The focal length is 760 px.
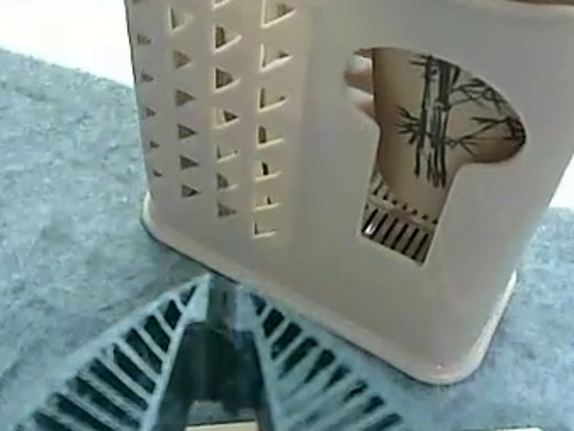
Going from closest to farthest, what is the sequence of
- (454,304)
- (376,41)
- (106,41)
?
(376,41) < (454,304) < (106,41)

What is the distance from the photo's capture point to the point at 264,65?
0.213 meters

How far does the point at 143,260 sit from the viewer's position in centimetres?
30.0

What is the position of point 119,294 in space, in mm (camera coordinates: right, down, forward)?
(-63, 29, 289)

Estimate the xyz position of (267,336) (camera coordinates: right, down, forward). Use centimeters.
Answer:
(-0.3, 1.8, 11.7)

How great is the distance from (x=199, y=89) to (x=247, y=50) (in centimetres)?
2.9

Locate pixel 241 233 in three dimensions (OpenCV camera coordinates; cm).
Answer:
(-1.6, 0.6, 27.9)

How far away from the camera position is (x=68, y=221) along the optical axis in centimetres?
30.9

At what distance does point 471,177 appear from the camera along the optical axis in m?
0.201

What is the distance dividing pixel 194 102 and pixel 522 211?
104 mm

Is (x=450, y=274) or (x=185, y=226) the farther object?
(x=185, y=226)

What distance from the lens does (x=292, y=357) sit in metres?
0.111

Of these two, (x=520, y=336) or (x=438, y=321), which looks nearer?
(x=438, y=321)

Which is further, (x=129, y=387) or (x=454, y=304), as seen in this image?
(x=454, y=304)

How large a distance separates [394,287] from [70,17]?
24.4 cm

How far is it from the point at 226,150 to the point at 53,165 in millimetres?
111

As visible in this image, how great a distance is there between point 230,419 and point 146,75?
11.7cm

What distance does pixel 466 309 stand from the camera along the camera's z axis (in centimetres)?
24.7

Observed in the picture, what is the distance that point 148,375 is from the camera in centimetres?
10.5

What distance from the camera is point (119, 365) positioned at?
0.109m

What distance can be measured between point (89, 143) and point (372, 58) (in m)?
0.180

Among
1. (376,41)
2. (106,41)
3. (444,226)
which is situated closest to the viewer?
(376,41)

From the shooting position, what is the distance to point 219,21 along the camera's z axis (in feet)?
0.684
